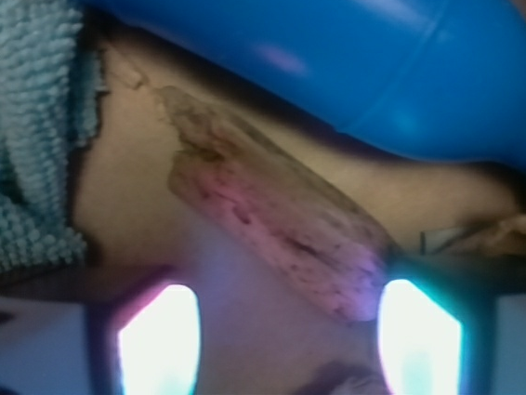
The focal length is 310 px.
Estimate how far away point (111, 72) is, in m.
0.063
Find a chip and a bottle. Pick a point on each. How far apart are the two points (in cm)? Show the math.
Chip: at (274, 218), depth ~ 5.9 cm
Bottle: at (349, 32), depth ~ 4.0 cm
Offset across the image ~ 2.9 cm
Depth offset = 5.9 - 4.0 = 1.9 cm
Straight-line distance = sqrt(offset across the image**2 + depth offset**2) = sqrt(2.9**2 + 1.9**2) = 3.5 cm
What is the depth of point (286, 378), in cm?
7.4
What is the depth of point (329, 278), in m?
0.061
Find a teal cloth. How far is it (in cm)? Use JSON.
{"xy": [33, 134], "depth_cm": 5.3}
